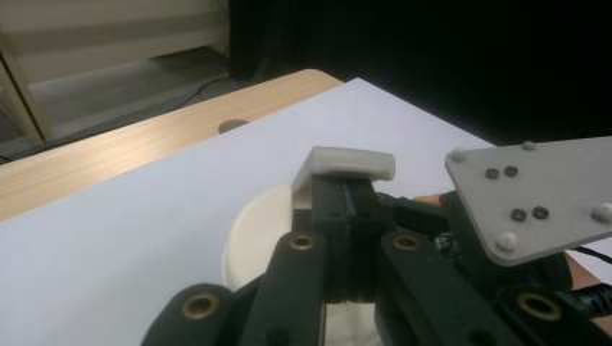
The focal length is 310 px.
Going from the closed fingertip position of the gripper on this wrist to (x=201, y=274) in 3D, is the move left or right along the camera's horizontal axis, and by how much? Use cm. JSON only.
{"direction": "left", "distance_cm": 9.0}

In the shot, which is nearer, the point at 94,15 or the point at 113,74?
the point at 94,15

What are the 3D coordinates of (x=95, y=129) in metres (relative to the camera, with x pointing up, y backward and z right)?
(0.196, -1.373, -0.928)

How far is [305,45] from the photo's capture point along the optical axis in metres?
1.150

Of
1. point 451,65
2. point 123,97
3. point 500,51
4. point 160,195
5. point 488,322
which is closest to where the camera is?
point 488,322

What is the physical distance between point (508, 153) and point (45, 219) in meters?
0.328

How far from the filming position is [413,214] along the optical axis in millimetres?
177

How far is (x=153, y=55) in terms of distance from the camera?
1.461 metres

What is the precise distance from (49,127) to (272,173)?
1.474m

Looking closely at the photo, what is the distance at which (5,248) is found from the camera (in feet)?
0.764

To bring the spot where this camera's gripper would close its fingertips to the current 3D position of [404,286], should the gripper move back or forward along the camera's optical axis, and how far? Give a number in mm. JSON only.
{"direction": "back", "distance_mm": 53}

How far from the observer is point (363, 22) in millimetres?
896

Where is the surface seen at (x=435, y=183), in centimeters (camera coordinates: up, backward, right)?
(-1.2, -36.5, 15.0)

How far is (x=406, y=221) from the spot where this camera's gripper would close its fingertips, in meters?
0.082

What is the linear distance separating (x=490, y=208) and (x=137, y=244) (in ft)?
0.819

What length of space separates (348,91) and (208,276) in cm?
36.9

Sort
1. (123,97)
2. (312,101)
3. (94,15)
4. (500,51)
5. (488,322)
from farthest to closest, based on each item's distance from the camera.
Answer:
(123,97) → (94,15) → (500,51) → (312,101) → (488,322)

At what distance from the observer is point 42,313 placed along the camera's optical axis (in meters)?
0.205

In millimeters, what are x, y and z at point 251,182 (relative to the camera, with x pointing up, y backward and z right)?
(-9, -322, -56)

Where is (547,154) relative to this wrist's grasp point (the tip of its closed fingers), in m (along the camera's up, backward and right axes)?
(0.015, -0.011, 0.087)

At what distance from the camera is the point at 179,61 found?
1.944 metres

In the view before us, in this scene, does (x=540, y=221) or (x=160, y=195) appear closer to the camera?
(x=540, y=221)

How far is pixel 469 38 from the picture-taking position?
2.239 ft

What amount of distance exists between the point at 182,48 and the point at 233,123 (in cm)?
135.7

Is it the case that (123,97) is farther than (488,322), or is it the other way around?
(123,97)

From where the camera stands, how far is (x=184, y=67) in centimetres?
190.4
